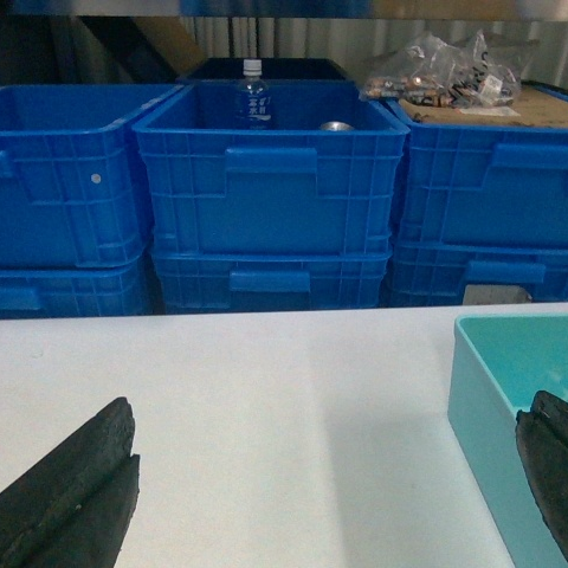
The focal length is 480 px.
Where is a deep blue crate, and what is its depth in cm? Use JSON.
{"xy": [296, 188], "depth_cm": 56.3}
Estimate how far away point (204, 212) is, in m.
0.578
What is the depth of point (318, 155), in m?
0.541
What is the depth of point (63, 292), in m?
0.571
